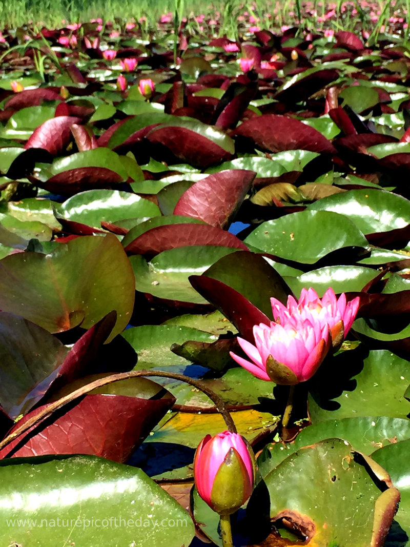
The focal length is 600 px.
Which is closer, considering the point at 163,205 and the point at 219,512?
the point at 219,512

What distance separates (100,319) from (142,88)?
5.92 feet

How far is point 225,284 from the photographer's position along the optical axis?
84cm

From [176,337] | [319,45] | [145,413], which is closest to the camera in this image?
[145,413]

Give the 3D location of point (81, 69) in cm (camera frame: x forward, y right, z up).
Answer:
(408, -84, 139)

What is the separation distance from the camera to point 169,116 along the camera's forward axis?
1937 mm

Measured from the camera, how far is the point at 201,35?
22.0 feet

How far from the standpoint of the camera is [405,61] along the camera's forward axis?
11.2 feet

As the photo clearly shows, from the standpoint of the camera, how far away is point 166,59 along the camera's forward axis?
425 cm

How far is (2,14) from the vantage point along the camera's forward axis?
7734mm

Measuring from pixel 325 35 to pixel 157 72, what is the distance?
2.43 m

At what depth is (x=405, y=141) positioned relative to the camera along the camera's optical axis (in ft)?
5.71

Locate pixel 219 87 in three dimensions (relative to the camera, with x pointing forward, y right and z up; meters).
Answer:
(3.05, 0.07, 0.95)

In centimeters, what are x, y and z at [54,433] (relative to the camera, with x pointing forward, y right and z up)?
(65, -17, -18)

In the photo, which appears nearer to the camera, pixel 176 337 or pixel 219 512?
pixel 219 512

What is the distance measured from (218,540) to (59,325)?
490 millimetres

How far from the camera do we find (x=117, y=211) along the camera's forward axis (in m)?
1.45

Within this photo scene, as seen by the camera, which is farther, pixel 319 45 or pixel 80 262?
pixel 319 45

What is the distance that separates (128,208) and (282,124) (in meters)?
0.58

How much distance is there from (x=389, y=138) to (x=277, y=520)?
4.39 feet

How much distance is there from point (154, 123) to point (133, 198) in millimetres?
542

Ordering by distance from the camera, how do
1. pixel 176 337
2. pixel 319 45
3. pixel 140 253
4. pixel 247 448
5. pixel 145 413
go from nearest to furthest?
1. pixel 247 448
2. pixel 145 413
3. pixel 176 337
4. pixel 140 253
5. pixel 319 45

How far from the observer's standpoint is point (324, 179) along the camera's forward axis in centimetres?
159
